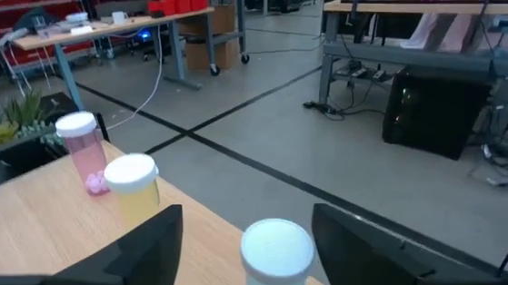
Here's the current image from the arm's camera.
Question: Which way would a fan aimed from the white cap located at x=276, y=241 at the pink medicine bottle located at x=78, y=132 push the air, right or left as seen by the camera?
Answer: left

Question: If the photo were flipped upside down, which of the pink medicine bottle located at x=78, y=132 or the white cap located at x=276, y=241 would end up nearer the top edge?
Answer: the white cap

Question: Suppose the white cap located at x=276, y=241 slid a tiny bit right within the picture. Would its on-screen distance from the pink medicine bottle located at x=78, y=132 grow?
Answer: yes

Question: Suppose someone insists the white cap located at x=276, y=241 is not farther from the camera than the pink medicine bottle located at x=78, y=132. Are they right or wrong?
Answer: right

